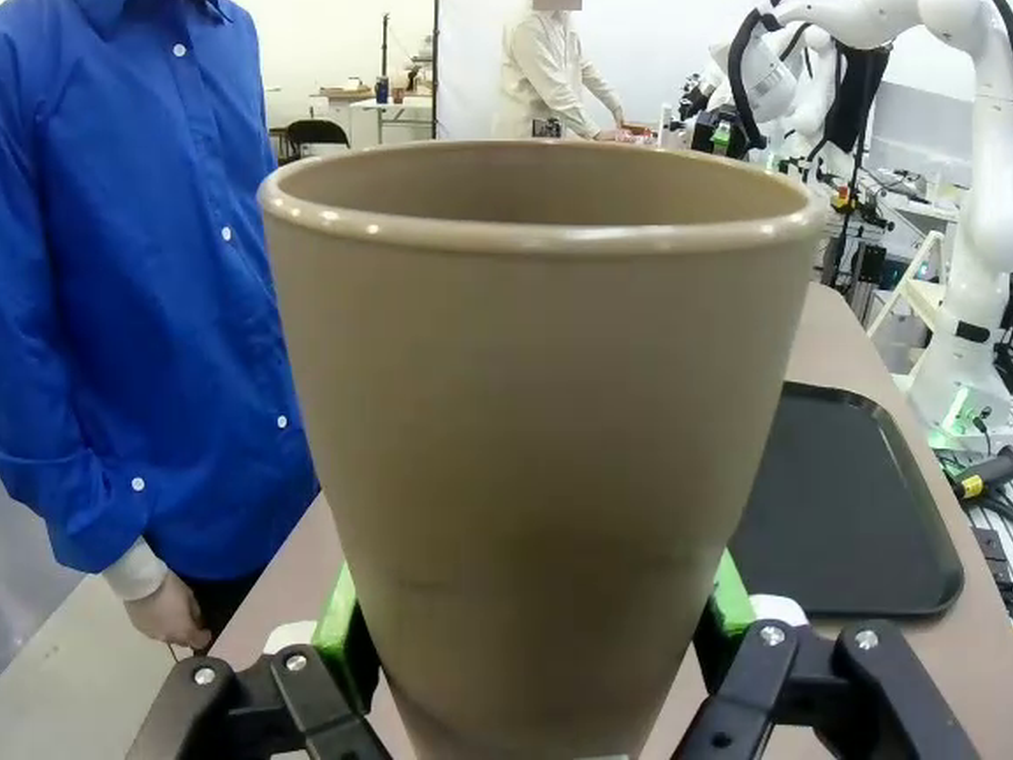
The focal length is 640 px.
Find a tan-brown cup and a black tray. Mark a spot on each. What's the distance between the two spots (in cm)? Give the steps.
Tan-brown cup: pixel (542, 444), depth ≈ 6.6 cm
Black tray: pixel (853, 505), depth ≈ 52.7 cm
Offset across the image ≈ 32.2 cm
Depth offset = 52.7 - 6.6 = 46.1 cm
Total distance = √(offset across the image² + depth offset²) = √(32.2² + 46.1²) = 56.2 cm
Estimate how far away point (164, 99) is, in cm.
46.9
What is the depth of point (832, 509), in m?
0.522
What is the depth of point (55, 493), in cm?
45.6
